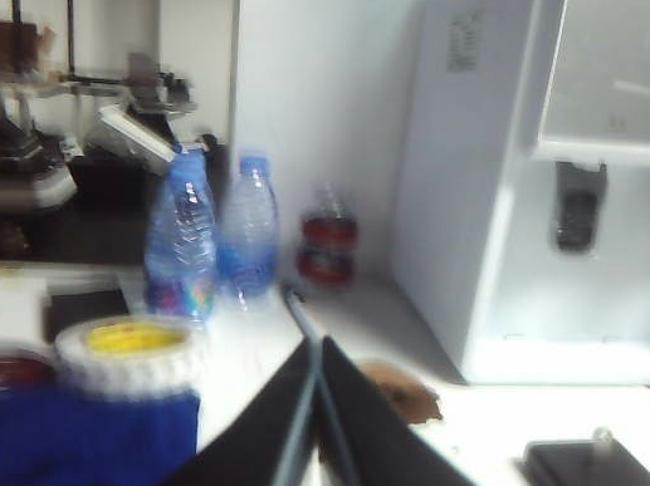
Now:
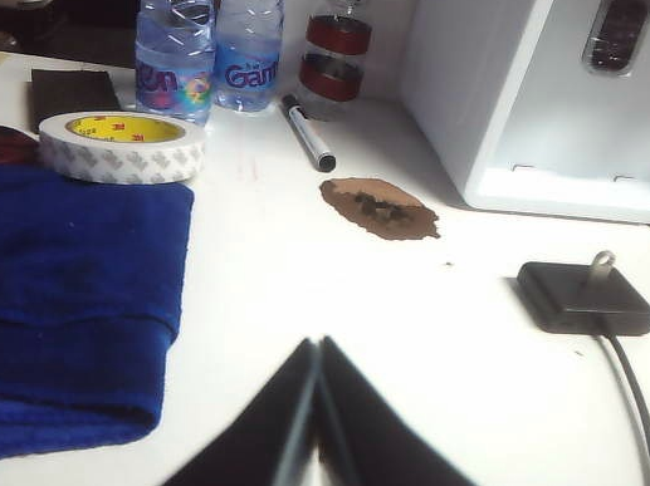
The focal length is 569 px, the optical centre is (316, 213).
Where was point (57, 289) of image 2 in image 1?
out of view
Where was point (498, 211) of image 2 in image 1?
[497, 385]
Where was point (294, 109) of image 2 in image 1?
[293, 294]
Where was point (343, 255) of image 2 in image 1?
hidden
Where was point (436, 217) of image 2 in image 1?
[438, 396]
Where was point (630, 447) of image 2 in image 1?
out of view
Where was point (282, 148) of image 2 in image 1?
[283, 336]
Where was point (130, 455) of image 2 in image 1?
out of view
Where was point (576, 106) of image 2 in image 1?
[552, 279]
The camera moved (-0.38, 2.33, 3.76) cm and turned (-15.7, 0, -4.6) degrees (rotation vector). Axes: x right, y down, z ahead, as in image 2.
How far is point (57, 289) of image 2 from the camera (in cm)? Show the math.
Match in image 1: out of view, so can't triangulate
Estimated depth ≈ 27.9 cm
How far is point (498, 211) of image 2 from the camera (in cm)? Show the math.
Match in image 1: (497, 385)
Lens distortion: small
With the camera's turn undone = (497, 385) rotated by (15.7, 0, 4.6) degrees = (481, 237)
Parallax in y = 237 - 211 = 26 px
Pixels from centre = 237 - 213 = 24 px
Depth = (focal length · move down - pixels from centre · move ahead) / parallax = (569 · 2.33 - 24 · 3.76) / 26 = (1325.77 - 90.24) / 26 = 1235.53 / 26 = 47.5 cm
